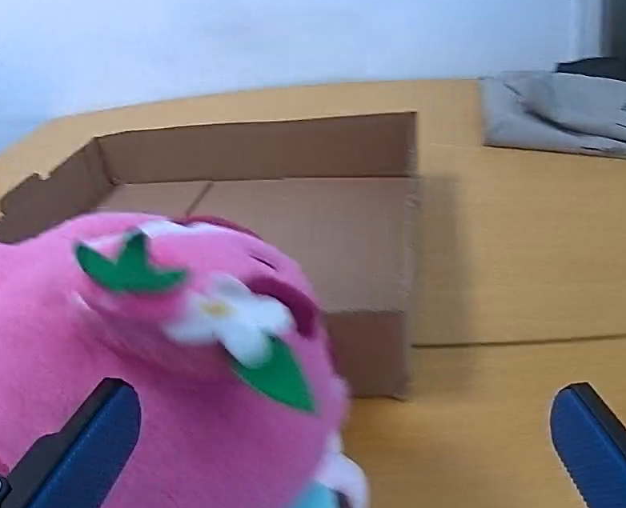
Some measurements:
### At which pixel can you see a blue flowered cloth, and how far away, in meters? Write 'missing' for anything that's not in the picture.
missing

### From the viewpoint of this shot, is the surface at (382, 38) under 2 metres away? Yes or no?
yes

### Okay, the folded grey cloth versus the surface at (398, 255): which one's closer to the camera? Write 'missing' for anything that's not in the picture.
surface at (398, 255)

